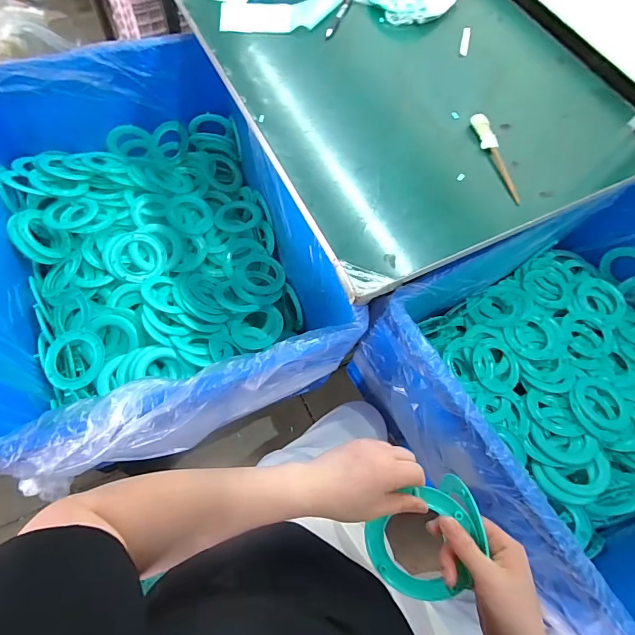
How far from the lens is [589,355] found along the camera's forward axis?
880mm

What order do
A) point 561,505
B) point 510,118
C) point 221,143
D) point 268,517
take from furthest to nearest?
point 221,143 → point 510,118 → point 561,505 → point 268,517

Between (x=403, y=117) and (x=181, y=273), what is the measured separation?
28.39 inches

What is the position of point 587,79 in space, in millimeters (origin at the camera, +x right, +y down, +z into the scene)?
(461, -411, 705)

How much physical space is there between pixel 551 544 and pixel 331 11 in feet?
2.895

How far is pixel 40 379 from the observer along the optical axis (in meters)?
0.626

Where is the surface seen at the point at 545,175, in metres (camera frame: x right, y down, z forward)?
(0.454, -0.288, 0.821)

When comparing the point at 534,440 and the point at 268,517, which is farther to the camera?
the point at 534,440

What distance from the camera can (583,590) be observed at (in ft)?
1.624

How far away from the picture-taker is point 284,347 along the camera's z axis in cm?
51.8

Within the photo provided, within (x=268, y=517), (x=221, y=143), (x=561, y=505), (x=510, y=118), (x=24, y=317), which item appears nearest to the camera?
(x=268, y=517)

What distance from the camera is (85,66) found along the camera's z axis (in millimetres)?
695

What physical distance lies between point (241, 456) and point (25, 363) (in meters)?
0.657

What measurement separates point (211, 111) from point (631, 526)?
1173 millimetres

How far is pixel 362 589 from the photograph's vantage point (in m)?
0.412

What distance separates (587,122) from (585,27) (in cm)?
16.3

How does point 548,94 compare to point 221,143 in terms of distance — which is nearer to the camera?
point 548,94

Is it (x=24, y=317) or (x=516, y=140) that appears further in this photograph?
(x=516, y=140)

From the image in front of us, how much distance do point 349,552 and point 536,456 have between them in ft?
1.527

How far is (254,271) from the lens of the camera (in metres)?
0.836

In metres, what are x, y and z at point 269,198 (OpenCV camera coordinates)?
(-0.107, -0.257, 0.823)

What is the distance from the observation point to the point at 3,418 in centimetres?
49.7

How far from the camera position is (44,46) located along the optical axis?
801 millimetres
